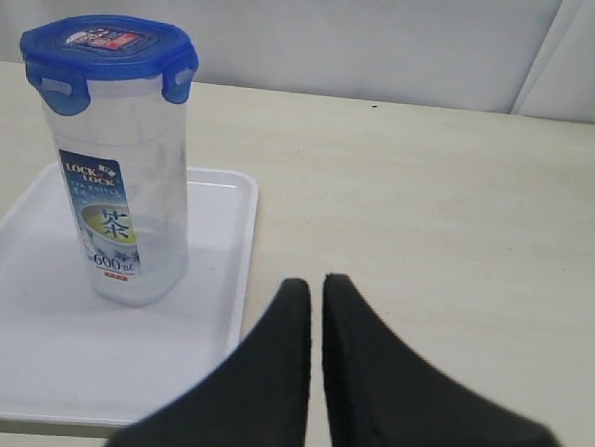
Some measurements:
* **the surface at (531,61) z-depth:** 625 millimeters
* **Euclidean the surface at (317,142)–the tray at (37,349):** 355 millimeters
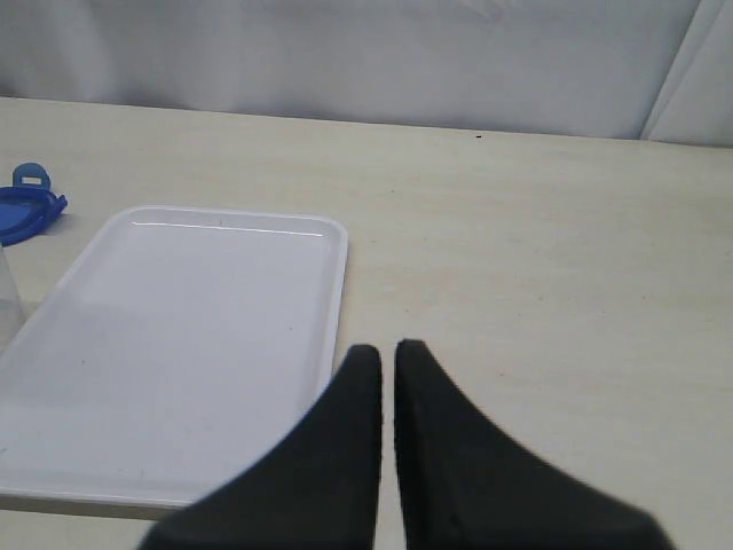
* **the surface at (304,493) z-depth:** 62 millimeters
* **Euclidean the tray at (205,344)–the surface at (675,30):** 589 millimeters
